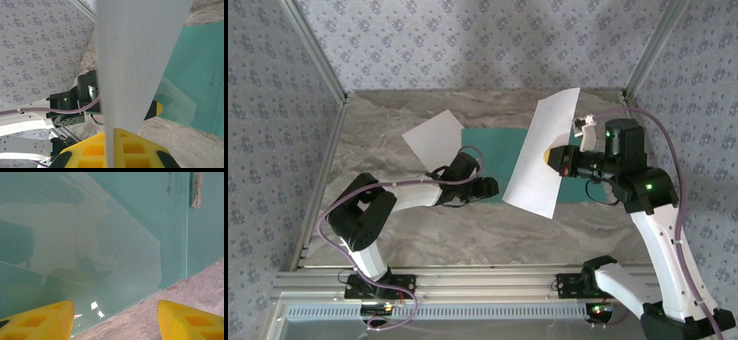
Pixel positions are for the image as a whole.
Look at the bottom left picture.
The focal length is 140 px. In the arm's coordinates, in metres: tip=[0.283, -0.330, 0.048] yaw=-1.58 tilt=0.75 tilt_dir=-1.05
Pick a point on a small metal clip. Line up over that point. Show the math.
Small metal clip: pixel (196, 189)
Where the gripper would land: (94, 295)
Offset right in the picture ≈ 0.155 m
Offset up in the picture ≈ 0.117 m
Picture right, in the arm's axes = (cos(yaw), sin(yaw)) = (cos(-1.58), sin(-1.58)) = (-0.009, -1.000)
Picture up, in the arm's axes = (-sin(yaw), cos(yaw)) = (1.000, -0.009)
Move = offset right × picture right + offset up × picture up = 0.155 × (-0.009, -1.000) + 0.117 × (1.000, -0.009) = (0.116, -0.156) m
Target = tip + move = (0.283, -0.330) + (0.116, -0.156) = (0.399, -0.486) m
Length of the move = √(0.116² + (-0.156)²) = 0.194 m
Already lined up (within 0.02 m)? 0.194 ≥ 0.02, so no
